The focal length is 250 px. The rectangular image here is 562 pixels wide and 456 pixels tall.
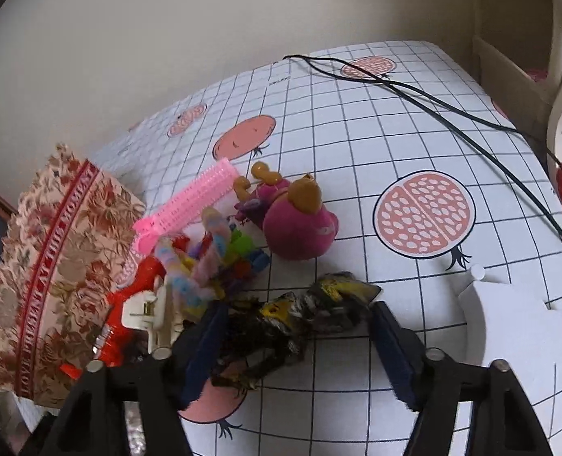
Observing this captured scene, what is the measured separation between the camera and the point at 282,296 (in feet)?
0.468

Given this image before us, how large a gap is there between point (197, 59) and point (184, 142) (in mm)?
203

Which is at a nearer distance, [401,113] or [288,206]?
[288,206]

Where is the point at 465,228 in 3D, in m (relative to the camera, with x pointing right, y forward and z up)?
(0.109, 0.120, 0.001)

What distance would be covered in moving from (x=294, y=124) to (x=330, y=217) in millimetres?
134

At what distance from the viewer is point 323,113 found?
21.6 cm

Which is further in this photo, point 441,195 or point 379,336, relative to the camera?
point 441,195

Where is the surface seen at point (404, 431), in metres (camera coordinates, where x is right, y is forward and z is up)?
(0.059, 0.080, -0.100)

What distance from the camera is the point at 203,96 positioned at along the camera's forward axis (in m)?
0.352

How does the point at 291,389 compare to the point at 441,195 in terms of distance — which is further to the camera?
the point at 441,195

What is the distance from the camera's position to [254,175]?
16.4 centimetres

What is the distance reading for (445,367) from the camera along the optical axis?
2.27 inches

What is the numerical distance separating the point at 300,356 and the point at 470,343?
0.089 m

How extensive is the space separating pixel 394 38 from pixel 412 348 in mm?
427

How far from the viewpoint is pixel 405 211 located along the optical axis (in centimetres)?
14.0

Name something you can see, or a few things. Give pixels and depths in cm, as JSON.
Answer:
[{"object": "plush toy", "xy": [299, 223], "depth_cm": 12.1}, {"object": "counter", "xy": [434, 146], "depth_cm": 15.6}, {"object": "pink comb", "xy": [194, 203], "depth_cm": 18.9}, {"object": "cream clip", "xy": [149, 313], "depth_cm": 11.8}]

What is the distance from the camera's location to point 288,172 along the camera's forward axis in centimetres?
19.1

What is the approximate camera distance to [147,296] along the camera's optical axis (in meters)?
0.121
